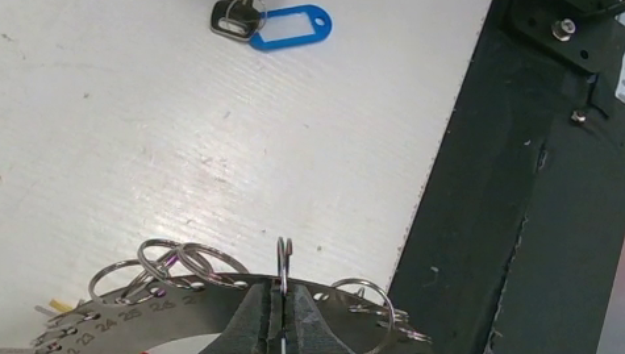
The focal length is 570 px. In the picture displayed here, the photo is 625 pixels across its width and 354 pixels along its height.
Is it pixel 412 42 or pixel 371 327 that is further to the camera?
pixel 412 42

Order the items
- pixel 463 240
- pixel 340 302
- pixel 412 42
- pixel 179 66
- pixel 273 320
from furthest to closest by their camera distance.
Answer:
1. pixel 412 42
2. pixel 463 240
3. pixel 179 66
4. pixel 340 302
5. pixel 273 320

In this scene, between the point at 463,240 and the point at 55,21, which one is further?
the point at 463,240

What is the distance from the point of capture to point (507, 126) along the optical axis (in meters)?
0.335

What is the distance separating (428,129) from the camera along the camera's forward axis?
1.046ft

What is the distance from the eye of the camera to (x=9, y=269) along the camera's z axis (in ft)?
0.773

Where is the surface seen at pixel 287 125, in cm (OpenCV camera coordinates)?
(-1.3, -2.5, 29.4)

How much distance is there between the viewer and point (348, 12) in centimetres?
32.3

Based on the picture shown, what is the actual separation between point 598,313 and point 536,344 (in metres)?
0.046

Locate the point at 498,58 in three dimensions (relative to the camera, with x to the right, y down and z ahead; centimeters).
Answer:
(10.9, -6.9, 34.7)

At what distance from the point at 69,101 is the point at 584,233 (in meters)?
0.286

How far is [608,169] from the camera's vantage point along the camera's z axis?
350mm

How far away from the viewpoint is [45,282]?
23.8cm

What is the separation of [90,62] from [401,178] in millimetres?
165

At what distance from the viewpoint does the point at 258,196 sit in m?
0.279

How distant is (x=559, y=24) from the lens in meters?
0.355

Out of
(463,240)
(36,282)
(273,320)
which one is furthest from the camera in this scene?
(463,240)

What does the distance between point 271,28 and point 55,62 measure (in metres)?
0.108

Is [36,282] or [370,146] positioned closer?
[36,282]

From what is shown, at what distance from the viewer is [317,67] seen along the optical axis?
308 mm

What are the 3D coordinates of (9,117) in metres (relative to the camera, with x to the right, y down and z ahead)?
(-0.136, -0.026, 0.253)

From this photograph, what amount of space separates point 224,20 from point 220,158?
73mm

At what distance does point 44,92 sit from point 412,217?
0.189 metres
